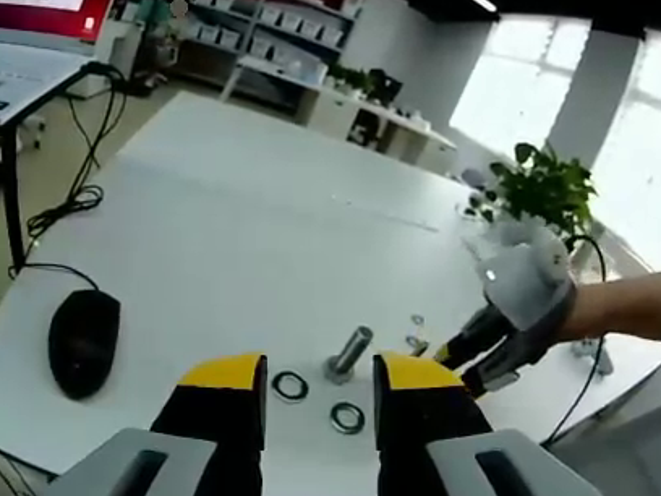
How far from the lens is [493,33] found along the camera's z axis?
3.737 meters

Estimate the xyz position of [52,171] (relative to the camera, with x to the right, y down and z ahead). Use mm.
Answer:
(-1782, -432, 1625)

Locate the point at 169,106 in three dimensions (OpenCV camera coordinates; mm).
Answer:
(-472, -405, 860)

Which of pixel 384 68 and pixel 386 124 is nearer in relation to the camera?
pixel 386 124

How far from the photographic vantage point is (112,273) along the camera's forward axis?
0.319 metres

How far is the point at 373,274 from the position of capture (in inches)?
21.46

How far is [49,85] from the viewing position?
0.795 ft

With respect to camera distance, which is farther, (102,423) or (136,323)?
(136,323)

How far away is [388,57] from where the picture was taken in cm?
536.1

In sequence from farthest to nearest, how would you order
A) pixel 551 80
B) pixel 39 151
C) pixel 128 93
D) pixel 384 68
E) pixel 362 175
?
pixel 384 68, pixel 128 93, pixel 551 80, pixel 39 151, pixel 362 175

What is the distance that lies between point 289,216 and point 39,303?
42.8 cm

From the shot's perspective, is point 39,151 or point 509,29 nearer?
point 39,151

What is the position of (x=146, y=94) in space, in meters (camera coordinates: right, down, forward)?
(-2.199, -1.776, 3.363)

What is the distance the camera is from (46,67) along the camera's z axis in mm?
261

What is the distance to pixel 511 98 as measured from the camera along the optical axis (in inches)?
134.28

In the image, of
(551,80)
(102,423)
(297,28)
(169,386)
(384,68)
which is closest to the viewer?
(102,423)

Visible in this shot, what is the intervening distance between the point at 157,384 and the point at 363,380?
0.210 m

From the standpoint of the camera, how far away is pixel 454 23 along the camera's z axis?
181.58 inches

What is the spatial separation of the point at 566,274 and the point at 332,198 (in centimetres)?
56.9

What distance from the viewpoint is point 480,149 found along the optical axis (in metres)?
3.808

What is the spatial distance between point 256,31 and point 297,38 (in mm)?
689

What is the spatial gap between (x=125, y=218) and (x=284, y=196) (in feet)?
1.055

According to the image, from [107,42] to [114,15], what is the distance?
4.049 feet
